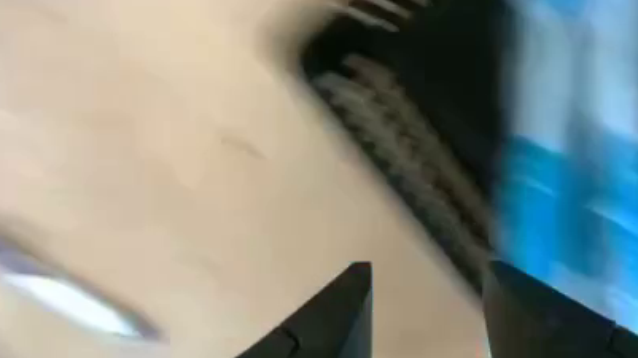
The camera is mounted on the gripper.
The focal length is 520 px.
Question: Depth reading at the surface at x=546, y=175 in centimetres? Answer in JSON.
Answer: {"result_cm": 15.0}

Question: Depth reading at the surface at x=252, y=188 in centimetres? Answer in JSON.
Answer: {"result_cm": 22.3}

Question: Depth reading at the surface at x=552, y=199 in centimetres? Answer in JSON.
Answer: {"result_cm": 14.9}

Question: Depth reading at the surface at x=363, y=198 in centimetres? Answer in JSON.
Answer: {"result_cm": 21.2}

Question: Depth reading at the surface at x=110, y=77 in centimetres? Answer in JSON.
Answer: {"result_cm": 21.9}

Question: Depth reading at the surface at x=242, y=46 in centimetres? Answer in JSON.
Answer: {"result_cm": 20.1}

Question: How far would I have to move to get from the surface at x=363, y=198 to the surface at x=571, y=93 in a straight line in centimetres? Answer in JSON.
Answer: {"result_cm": 9.3}

